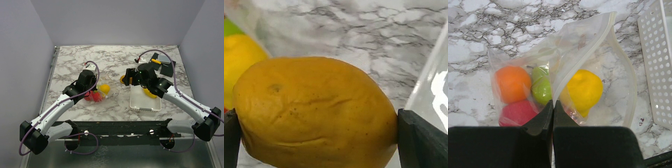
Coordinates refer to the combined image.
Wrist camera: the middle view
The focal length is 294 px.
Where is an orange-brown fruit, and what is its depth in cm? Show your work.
Location: (315, 110)
Edge pixels: (238, 118), (396, 118)
Span in the image = 396 - 238 = 158 px
Physical span ≈ 7.4 cm
Depth = focal length * physical span / span in the image = 294 * 7.4 / 158 = 13.8 cm
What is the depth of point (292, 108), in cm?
12.6
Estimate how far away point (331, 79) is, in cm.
13.3
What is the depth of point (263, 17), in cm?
41.1
